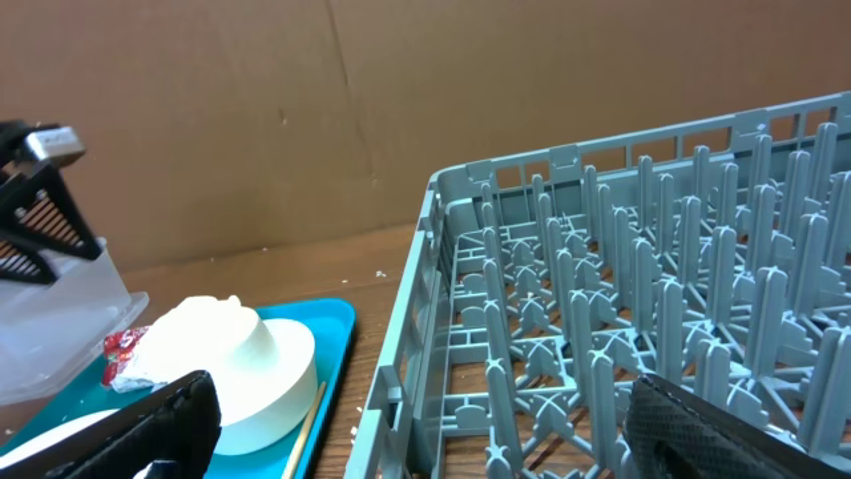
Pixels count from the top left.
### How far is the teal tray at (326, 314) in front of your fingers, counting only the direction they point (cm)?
31.7 cm

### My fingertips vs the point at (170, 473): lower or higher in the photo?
Higher

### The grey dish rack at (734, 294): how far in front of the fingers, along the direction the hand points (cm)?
21.9 cm

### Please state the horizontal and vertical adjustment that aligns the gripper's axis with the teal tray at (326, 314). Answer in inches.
4.1 in left / 7.8 in down

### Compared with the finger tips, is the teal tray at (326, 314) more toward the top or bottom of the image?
Top

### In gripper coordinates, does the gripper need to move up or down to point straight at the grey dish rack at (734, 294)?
Down

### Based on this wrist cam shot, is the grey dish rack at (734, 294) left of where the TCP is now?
No

